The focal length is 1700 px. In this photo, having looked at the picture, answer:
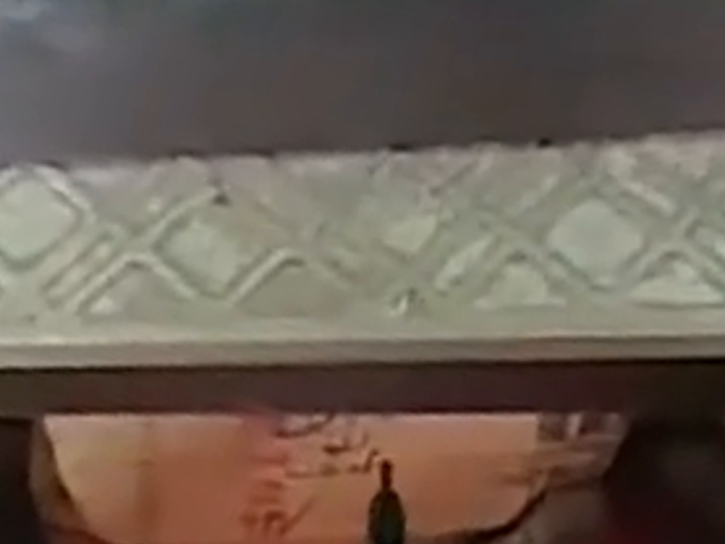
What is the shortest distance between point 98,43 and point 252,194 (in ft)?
0.135

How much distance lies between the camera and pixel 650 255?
0.319 metres

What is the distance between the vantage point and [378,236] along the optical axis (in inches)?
12.56

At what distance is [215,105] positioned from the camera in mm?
326

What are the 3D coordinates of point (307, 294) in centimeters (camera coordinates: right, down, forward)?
(-1.0, 0.4, 31.3)

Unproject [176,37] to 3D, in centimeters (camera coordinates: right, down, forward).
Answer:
(-3.5, -4.5, 32.0)

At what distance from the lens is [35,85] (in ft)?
1.052

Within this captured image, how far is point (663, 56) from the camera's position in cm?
32.8

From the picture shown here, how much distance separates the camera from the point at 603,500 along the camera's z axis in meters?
0.985

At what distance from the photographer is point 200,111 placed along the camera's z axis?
32.6cm

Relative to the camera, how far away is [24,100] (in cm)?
32.2

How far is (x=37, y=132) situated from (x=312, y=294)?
0.206ft

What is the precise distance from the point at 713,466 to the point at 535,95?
2.222ft

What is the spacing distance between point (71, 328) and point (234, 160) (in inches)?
1.81

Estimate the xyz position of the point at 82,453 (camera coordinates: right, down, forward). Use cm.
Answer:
(-15.6, 10.1, 94.9)

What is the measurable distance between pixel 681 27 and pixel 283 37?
0.077m

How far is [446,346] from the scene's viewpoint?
311 millimetres

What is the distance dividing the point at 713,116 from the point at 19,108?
135 millimetres
